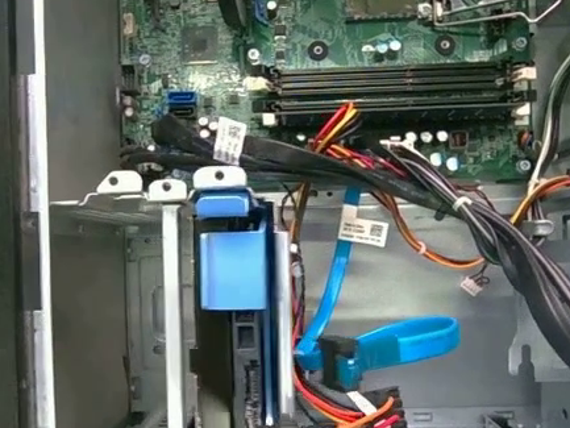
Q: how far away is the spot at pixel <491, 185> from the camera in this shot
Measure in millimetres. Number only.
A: 317
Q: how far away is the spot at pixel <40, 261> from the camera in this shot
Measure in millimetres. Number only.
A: 162
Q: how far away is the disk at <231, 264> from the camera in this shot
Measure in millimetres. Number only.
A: 172
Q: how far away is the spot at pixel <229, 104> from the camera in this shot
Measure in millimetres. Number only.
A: 317
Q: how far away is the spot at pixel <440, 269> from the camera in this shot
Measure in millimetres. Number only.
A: 327
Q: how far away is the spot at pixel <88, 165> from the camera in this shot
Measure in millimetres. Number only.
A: 237
